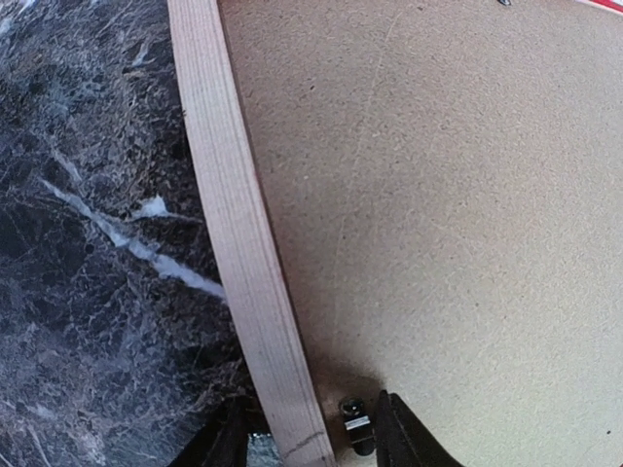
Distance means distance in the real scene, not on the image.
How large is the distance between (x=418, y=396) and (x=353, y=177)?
3.04 inches

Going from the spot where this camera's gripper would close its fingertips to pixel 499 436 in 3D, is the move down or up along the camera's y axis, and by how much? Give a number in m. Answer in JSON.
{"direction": "down", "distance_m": 0.030}

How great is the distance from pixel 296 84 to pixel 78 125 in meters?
0.077

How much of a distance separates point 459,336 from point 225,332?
7.8cm

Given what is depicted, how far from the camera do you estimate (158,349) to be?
0.099 metres

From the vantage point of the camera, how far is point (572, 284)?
0.345 ft

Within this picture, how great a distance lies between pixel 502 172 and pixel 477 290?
0.042 meters

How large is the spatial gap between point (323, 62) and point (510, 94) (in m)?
0.071

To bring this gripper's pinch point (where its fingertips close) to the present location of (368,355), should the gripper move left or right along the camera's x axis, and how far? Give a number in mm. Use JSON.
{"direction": "right", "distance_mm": 18}

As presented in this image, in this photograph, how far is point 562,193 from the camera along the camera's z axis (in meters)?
0.104

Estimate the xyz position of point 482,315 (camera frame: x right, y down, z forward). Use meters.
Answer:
(0.062, 0.028, 0.102)

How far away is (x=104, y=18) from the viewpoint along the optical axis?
94 millimetres

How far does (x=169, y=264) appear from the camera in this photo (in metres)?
0.099

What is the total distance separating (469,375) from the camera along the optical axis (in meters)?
0.102

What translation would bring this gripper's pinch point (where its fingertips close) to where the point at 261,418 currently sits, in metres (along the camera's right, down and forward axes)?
(-0.017, 0.009, 0.010)

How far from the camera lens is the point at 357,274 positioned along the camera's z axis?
9.9 centimetres

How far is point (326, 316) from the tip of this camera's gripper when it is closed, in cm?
3.0

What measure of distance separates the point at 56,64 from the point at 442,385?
0.186 metres

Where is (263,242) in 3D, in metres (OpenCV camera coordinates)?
(-0.010, 0.002, 0.081)

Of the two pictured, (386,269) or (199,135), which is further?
(386,269)

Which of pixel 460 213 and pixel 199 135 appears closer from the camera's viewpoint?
pixel 199 135

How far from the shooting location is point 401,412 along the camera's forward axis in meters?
0.076

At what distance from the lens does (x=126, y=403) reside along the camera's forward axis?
0.097 meters

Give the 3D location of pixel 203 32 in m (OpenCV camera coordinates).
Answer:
(-0.028, -0.057, 0.079)
